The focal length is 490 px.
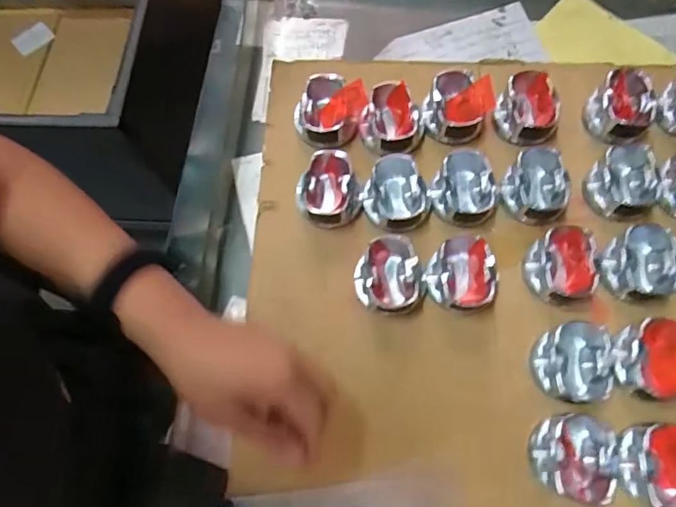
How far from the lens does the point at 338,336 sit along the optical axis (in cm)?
50.8

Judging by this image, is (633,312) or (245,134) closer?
(633,312)

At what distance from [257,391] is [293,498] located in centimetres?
17.5

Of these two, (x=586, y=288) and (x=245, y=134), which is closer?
(x=586, y=288)

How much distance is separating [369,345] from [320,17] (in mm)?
430

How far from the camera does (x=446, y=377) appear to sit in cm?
49.6

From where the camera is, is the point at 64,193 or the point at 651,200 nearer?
the point at 64,193

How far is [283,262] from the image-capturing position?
53.0cm

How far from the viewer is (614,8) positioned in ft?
2.014

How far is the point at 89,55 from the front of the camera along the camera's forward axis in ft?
5.246

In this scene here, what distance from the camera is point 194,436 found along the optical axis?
46.9 cm

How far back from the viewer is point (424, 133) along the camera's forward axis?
552 millimetres

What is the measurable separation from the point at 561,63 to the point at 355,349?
0.430 metres

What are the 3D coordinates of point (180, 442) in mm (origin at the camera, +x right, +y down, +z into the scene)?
(-149, 179, 468)

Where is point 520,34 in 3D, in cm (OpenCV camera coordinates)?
(22.9, -27.5, 62.1)

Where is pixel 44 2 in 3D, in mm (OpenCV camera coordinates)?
(-883, -754, 1483)

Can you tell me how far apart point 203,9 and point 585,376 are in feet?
4.537

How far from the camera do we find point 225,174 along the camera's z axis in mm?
587

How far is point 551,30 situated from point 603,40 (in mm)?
64

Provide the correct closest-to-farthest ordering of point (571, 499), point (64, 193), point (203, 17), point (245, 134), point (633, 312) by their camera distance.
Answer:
point (64, 193)
point (571, 499)
point (633, 312)
point (245, 134)
point (203, 17)

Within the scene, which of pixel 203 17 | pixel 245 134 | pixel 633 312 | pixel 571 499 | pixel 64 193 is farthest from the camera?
pixel 203 17

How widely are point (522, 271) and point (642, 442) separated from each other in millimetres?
179

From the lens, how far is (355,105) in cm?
53.4
